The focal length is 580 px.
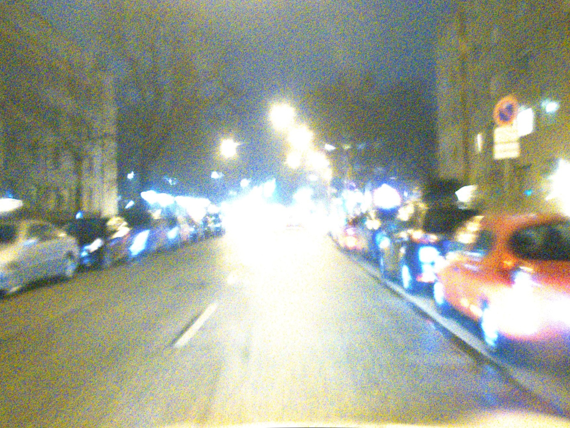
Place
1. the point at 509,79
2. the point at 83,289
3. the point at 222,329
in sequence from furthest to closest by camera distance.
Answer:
the point at 509,79, the point at 83,289, the point at 222,329

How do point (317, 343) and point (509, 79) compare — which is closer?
point (317, 343)

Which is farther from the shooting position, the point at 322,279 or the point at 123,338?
the point at 322,279

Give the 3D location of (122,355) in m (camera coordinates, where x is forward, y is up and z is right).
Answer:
(6.27, -1.44, -1.74)

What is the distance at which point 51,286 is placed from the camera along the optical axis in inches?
484

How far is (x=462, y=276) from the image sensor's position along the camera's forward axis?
7.36m

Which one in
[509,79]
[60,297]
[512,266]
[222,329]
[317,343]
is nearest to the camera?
[512,266]

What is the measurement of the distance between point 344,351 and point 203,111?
32985 mm

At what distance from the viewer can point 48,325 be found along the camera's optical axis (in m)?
7.97

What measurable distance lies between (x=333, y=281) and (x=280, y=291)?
2.22m

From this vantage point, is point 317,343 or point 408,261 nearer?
point 317,343

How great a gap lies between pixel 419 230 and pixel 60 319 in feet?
19.9

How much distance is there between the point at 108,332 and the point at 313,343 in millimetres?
2646

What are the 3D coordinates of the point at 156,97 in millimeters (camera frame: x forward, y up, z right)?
(37606, 7204, -8305)

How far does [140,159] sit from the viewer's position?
128 ft

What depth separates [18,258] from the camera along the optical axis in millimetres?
11342

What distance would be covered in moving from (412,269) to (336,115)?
59415mm

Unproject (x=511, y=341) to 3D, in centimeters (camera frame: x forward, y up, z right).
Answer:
(570, -122, 228)

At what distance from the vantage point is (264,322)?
8.15m

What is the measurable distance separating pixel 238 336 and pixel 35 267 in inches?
253

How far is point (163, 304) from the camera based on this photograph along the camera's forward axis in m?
9.68

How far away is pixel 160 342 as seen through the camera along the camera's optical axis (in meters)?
6.95

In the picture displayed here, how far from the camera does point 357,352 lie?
6.56 metres
